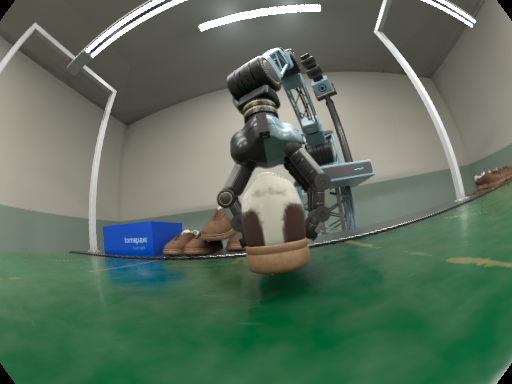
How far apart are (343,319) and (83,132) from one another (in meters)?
2.90

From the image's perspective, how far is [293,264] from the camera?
0.16 metres

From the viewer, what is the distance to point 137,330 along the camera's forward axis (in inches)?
3.56

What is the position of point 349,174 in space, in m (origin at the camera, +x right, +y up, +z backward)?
(0.437, 0.082, -0.789)

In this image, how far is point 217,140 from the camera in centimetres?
209.8

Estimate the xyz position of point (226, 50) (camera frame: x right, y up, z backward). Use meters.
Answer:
(-0.324, 1.556, -1.610)

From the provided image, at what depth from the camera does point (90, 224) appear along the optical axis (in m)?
0.75

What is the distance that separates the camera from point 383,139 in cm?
176.5

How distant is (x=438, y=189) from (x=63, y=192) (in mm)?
4470

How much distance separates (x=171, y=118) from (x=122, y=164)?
3.506 ft

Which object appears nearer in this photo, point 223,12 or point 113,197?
point 223,12

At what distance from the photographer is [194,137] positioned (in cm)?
216.6

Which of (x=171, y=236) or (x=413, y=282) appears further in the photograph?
(x=171, y=236)

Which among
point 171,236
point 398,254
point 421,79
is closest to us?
point 398,254

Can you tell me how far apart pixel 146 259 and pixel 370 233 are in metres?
0.72

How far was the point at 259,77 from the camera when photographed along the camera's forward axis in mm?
277

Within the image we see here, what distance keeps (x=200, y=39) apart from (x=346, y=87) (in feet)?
6.08

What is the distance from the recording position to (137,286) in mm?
210

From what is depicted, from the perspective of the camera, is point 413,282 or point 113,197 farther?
point 113,197

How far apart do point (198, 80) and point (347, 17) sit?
1.93m

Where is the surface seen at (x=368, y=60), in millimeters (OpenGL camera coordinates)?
(1519, 1775, -1733)

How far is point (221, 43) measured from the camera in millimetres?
1502

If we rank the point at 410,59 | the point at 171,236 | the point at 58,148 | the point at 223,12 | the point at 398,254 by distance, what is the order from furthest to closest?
the point at 410,59 → the point at 58,148 → the point at 223,12 → the point at 171,236 → the point at 398,254
